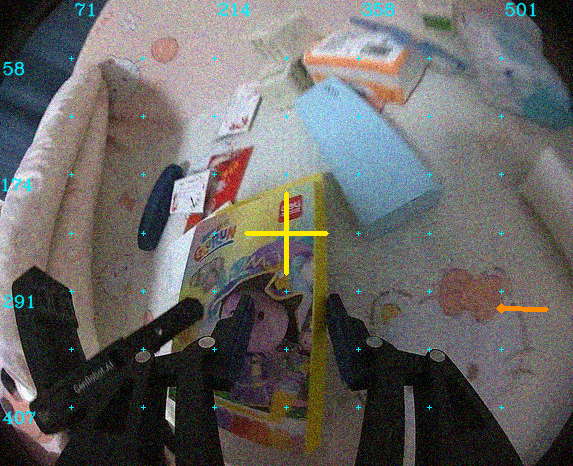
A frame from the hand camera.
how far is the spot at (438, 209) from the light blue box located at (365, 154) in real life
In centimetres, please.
about 6.7 cm
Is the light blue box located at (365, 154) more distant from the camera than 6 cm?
yes
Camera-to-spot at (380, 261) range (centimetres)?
about 14.1 cm
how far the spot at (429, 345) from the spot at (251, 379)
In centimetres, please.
about 11.9 cm
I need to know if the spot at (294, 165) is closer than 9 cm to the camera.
no
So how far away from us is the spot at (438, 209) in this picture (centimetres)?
about 13.1 cm
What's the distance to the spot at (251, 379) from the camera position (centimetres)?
about 11.6 cm
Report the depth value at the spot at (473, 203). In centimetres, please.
about 11.9 cm
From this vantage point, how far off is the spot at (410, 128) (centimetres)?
about 15.0 cm
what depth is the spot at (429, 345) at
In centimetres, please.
about 11.3 cm
